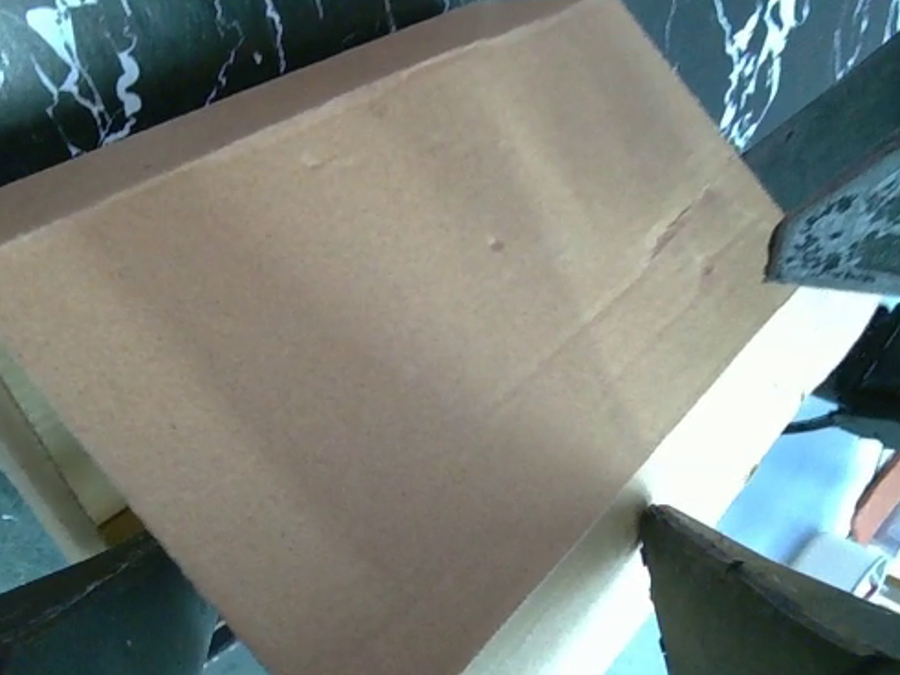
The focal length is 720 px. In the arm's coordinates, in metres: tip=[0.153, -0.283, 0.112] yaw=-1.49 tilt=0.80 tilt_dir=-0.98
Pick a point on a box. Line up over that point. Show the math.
Box: at (384, 325)
Going straight down, the gripper lands at: (431, 515)
Gap right in the picture ≈ -0.009 m
Gap up in the picture ≈ 0.044 m
Picture right, in the arm's axes = (cos(yaw), sin(yaw)) = (cos(-1.49), sin(-1.49)) = (0.081, -0.997)
Picture up, in the arm's axes = (-sin(yaw), cos(yaw)) = (0.997, 0.081)
Move = gap right · picture right + gap up · picture up = -0.009 · (0.081, -0.997) + 0.044 · (0.997, 0.081) = (0.043, 0.013) m
Target = tip + move = (0.153, -0.283) + (0.043, 0.013) = (0.196, -0.270) m
Length of the move = √(0.043² + 0.013²) = 0.045 m
Lined up to begin with (within 0.02 m)? 0.045 ≥ 0.02, so no
